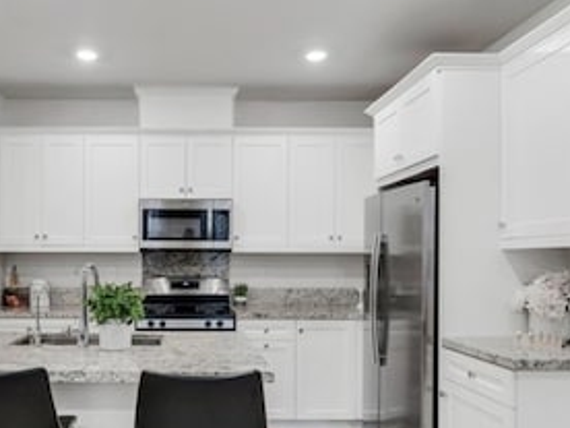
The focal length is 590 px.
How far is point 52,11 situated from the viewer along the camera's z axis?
127 inches

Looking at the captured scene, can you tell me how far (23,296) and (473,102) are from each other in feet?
12.1

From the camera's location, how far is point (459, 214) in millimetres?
3408

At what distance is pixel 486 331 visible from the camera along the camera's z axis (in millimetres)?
3400

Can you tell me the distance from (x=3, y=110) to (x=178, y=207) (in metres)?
1.79

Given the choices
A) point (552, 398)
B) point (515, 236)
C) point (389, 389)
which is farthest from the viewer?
point (389, 389)

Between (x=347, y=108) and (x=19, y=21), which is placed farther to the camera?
(x=347, y=108)

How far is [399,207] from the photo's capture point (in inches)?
146

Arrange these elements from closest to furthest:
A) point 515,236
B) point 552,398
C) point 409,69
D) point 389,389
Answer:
1. point 552,398
2. point 515,236
3. point 389,389
4. point 409,69

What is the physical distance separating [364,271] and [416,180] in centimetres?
145

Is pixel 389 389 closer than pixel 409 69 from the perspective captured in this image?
Yes

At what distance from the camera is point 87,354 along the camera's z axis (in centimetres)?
235

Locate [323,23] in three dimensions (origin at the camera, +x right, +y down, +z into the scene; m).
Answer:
(0.19, -1.11, 3.69)

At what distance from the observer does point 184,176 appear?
15.8ft

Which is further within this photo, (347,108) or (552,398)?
(347,108)

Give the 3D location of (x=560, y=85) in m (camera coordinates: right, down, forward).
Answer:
(1.18, -0.55, 2.94)

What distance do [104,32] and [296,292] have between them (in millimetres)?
2716

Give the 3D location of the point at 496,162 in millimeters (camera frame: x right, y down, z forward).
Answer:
(1085, -260, 3437)

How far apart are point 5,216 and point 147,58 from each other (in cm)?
177

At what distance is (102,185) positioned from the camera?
4700mm

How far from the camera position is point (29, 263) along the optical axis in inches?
191

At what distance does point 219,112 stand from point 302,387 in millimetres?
2275

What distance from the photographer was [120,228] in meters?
4.71
